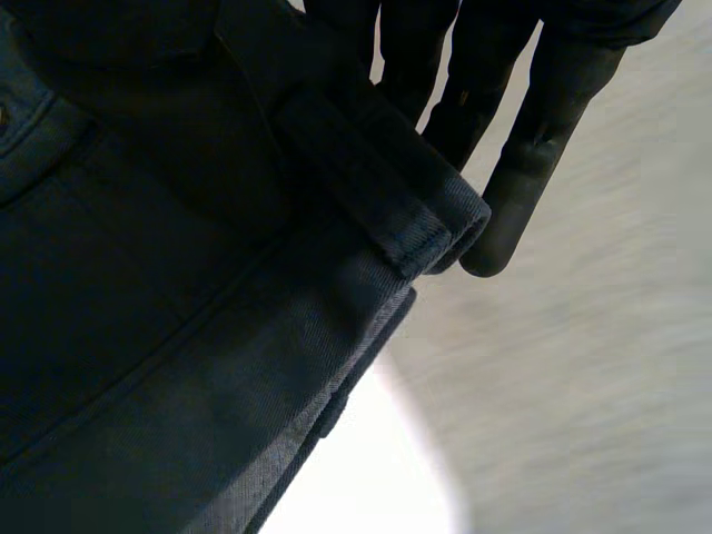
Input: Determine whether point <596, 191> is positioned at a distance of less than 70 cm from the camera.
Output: Yes.
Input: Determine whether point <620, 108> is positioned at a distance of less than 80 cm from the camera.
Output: Yes.
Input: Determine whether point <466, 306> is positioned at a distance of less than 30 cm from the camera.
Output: No.
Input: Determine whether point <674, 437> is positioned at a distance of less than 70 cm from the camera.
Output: Yes.
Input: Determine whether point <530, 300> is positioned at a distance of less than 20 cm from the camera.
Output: No.
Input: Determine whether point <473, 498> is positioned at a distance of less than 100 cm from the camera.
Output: Yes.
